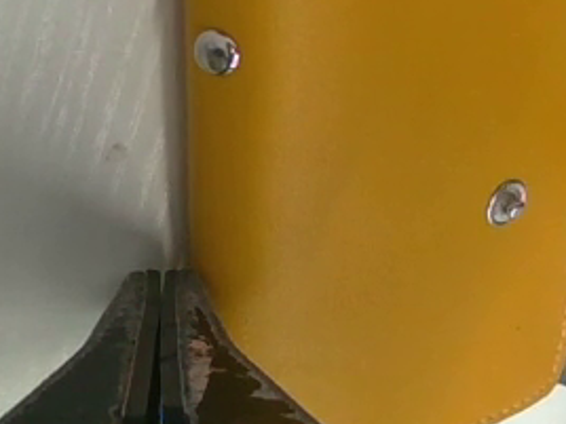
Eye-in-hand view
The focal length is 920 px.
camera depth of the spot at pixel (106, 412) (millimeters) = 86
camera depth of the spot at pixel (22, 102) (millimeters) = 122
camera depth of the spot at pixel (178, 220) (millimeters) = 149
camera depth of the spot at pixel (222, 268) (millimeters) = 144
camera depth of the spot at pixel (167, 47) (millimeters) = 133
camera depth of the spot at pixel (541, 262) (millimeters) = 178
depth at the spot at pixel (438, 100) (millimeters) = 146
